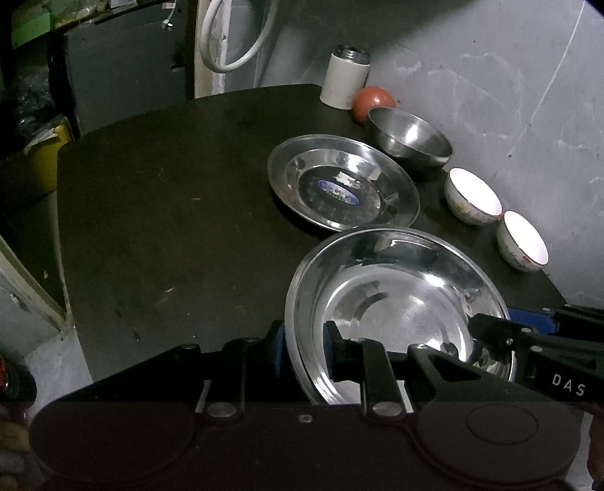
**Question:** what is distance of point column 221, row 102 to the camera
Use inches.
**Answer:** roughly 14.8 inches

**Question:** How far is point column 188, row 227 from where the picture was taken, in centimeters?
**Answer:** roughly 23.3 centimeters

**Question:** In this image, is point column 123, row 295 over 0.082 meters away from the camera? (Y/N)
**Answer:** Y

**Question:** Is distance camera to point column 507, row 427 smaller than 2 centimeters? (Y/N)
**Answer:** N

